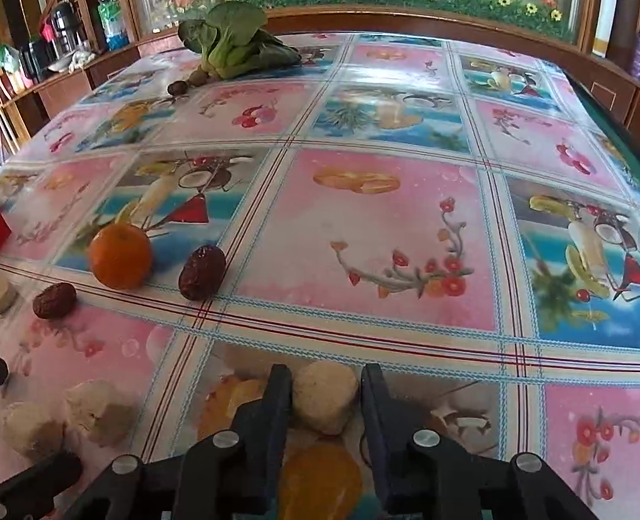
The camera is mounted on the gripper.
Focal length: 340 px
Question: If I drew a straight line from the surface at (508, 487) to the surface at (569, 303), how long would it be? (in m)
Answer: 0.124 m.

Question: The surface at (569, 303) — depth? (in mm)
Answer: 141 mm.

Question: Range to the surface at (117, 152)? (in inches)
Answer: 11.0 in.

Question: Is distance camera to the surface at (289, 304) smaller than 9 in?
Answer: Yes.

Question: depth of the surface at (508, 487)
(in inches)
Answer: 2.2 in.

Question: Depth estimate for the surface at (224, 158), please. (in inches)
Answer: 9.5 in.

